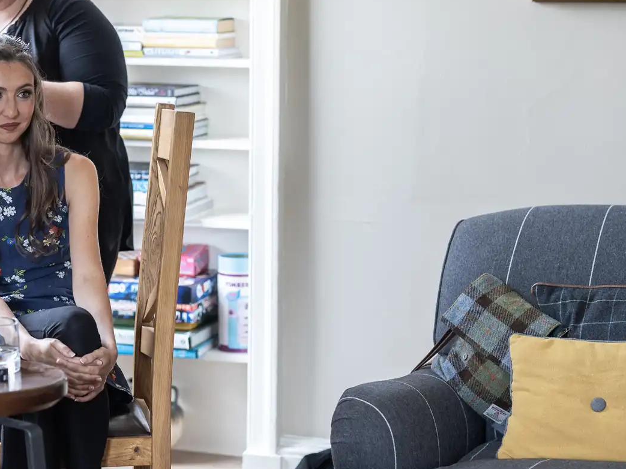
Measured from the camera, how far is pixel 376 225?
3.51 metres

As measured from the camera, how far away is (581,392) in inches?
98.6

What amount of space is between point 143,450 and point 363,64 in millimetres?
1407

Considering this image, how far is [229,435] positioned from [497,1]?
149cm

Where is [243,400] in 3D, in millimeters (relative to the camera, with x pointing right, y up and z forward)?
(-209, -501, 3835)

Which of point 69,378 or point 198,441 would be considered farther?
point 198,441

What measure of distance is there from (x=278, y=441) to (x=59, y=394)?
1.61 metres

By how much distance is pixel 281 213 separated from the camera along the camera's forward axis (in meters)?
3.50

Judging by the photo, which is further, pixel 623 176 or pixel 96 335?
pixel 623 176

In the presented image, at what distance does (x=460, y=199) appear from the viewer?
345 centimetres

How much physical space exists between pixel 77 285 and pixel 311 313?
1122mm

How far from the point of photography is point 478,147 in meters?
3.42

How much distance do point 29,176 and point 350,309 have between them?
1246 mm

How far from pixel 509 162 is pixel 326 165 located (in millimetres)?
490

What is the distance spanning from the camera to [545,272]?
9.14 feet

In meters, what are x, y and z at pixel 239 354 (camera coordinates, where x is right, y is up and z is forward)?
(-0.21, -0.35, 3.71)

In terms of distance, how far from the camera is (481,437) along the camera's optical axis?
273cm

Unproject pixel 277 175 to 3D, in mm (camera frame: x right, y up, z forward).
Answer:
(-96, 160, 3465)

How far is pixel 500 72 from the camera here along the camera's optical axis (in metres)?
3.39

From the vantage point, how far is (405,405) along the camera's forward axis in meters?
2.52

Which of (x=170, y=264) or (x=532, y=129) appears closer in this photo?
(x=170, y=264)
